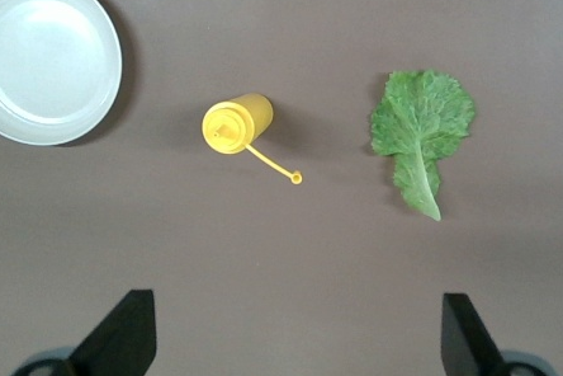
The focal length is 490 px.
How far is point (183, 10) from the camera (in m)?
0.568
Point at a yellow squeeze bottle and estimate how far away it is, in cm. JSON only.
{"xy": [235, 122], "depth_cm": 43.3}
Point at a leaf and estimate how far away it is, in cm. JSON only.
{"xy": [424, 116], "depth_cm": 56.3}
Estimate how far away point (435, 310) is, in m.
0.617
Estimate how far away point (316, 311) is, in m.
0.620
